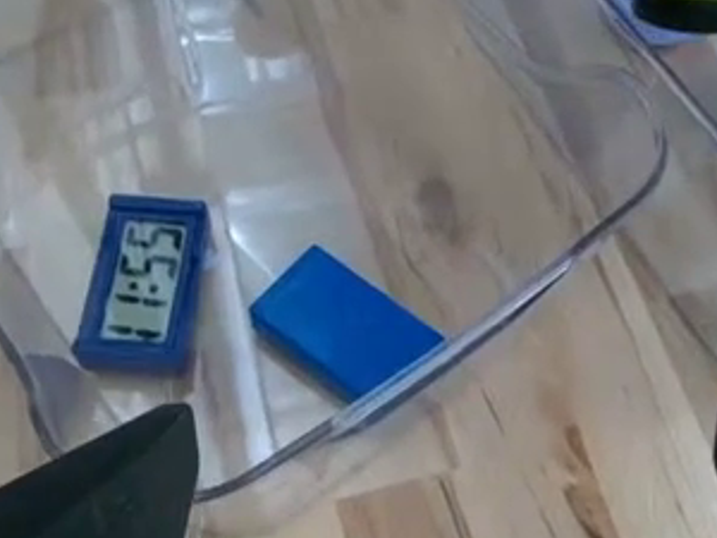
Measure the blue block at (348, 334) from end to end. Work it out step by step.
Physical span ≈ 5.2 cm
Edges: (275, 280), (398, 371)
Span in the image = √((398 − 275)² + (371 − 280)²) = 153 px
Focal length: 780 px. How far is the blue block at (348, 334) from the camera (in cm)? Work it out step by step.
Depth = focal length × physical span ÷ span in the image = 780 × 5.2 ÷ 153 = 26.5 cm
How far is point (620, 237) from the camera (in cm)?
30.8
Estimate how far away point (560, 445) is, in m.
0.267
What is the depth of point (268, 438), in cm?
25.9
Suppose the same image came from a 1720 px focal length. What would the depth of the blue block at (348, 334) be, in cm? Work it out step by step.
Depth = focal length × physical span ÷ span in the image = 1720 × 5.2 ÷ 153 = 58.5 cm
